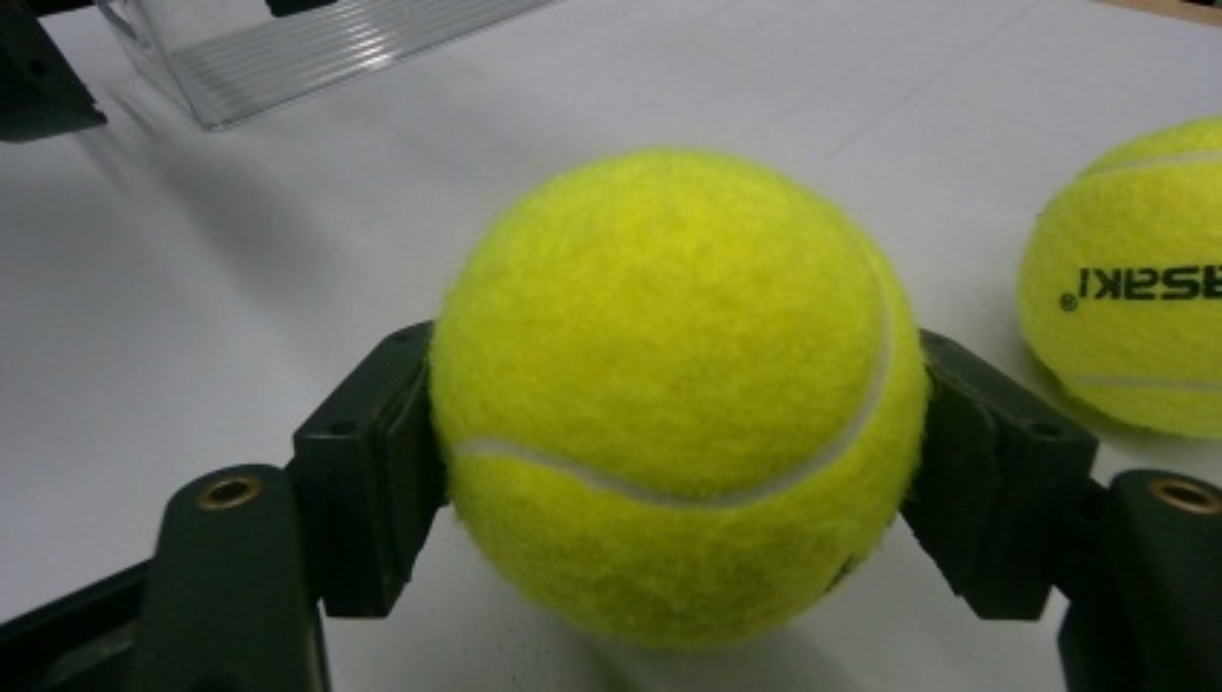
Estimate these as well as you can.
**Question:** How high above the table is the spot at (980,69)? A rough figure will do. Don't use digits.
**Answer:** Zero centimetres

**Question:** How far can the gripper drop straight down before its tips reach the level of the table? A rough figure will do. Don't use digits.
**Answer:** Four centimetres

